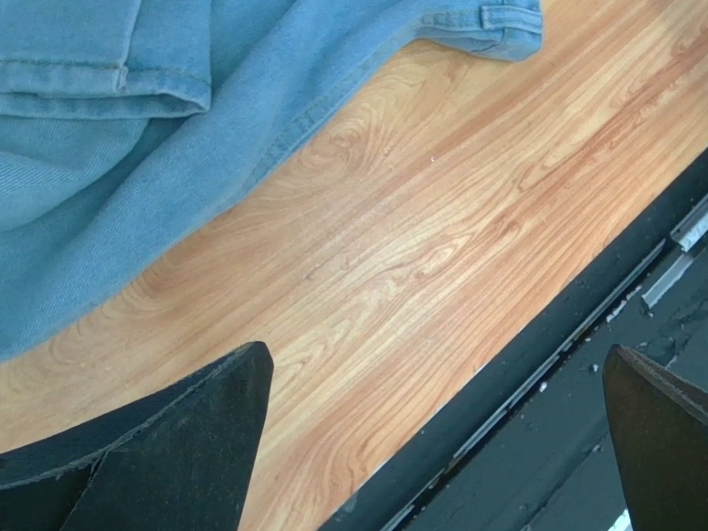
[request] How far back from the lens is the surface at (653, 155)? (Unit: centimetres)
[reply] 42.0 centimetres.
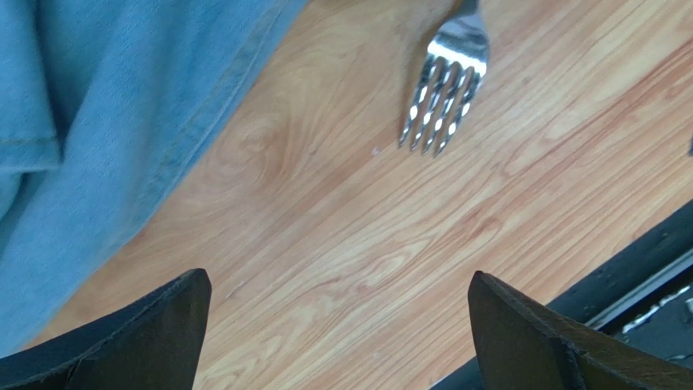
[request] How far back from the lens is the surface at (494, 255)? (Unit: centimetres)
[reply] 25.5 centimetres.
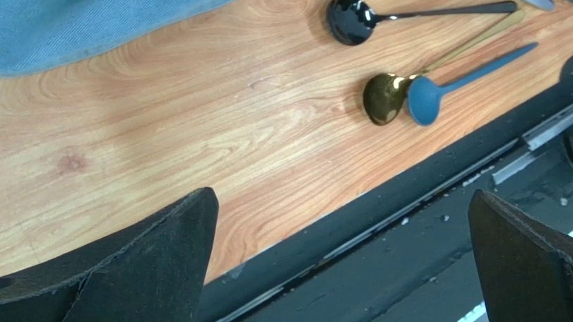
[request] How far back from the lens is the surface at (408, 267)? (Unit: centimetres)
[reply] 39.7 centimetres.
